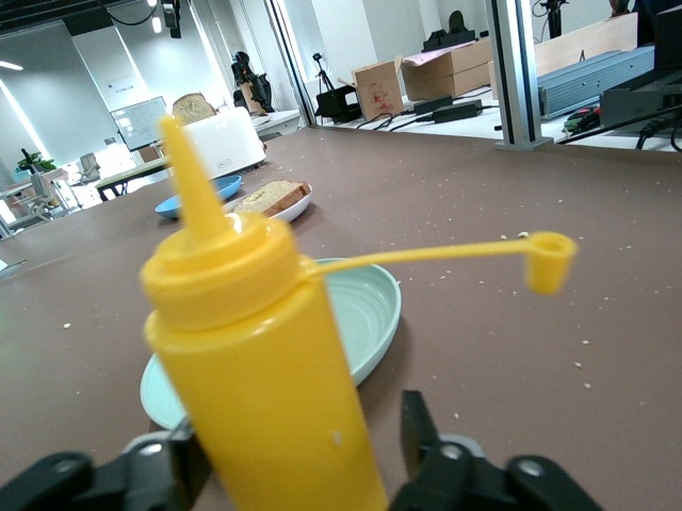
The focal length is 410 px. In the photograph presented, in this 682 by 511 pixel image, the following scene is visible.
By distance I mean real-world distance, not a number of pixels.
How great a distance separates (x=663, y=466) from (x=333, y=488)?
0.482ft

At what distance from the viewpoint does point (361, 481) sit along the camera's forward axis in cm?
12.2

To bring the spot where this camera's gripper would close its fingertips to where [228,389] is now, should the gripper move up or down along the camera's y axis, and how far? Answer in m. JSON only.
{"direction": "up", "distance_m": 0.031}

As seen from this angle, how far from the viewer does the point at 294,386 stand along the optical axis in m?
0.10

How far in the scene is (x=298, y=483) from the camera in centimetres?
10.8

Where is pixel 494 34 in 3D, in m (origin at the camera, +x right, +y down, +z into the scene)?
(0.203, -0.299, 0.548)

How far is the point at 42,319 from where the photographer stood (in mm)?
553

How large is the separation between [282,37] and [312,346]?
1588mm

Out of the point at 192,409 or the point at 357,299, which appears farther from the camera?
the point at 357,299

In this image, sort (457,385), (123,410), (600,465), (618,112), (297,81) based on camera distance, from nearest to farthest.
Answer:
(600,465), (457,385), (123,410), (618,112), (297,81)

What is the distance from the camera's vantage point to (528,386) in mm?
224

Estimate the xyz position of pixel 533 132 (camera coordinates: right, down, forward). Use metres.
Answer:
(0.272, -0.179, 0.587)

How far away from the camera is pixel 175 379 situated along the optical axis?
9.3 cm

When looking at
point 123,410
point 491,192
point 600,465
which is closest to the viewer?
point 600,465

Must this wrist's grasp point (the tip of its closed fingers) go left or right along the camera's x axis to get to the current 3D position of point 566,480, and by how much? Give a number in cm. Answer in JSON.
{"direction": "right", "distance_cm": 6.4}

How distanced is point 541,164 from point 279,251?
0.52 meters

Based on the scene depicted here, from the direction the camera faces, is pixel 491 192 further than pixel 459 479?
Yes

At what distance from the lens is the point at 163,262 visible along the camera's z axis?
8.8 cm

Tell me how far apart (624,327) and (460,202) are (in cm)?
27.1

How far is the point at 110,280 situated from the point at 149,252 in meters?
0.09

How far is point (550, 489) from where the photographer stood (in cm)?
9.4

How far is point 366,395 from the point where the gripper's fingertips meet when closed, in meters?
0.10

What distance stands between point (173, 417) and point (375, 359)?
0.14m

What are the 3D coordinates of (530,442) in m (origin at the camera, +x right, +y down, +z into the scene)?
(0.089, 0.088, 0.195)

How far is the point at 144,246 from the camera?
0.74m

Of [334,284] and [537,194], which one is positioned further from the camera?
[537,194]

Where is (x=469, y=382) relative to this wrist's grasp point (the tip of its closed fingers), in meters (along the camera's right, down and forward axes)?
(0.084, 0.013, 0.075)
